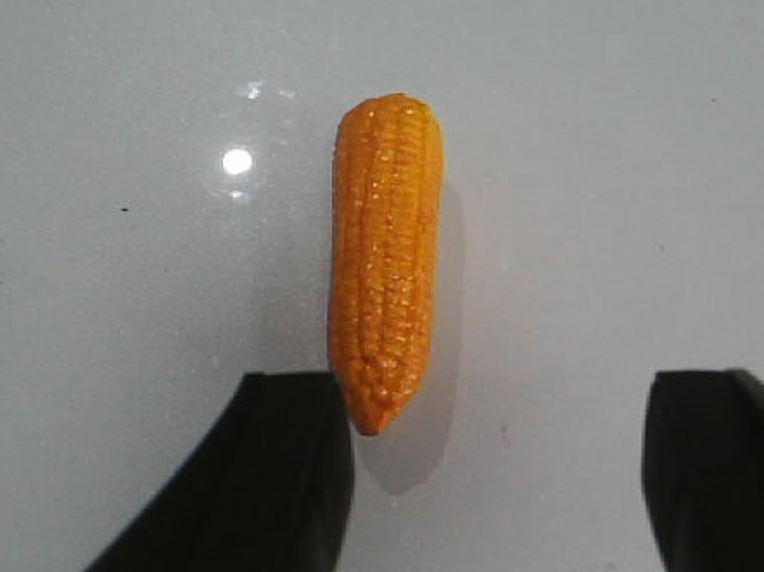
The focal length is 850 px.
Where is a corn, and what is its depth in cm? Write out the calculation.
Position in the image: (388, 163)
Edge pixels: (378, 431), (390, 96)
Apparent span = sqrt((390 - 378)^2 + (431 - 96)^2) = 335 px
Real span: about 13.3 cm
Depth = focal length * real span / apparent span = 850 * 13.3 / 335 = 33.7 cm
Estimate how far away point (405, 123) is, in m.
0.34
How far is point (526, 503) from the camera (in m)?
0.32
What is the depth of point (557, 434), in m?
0.33
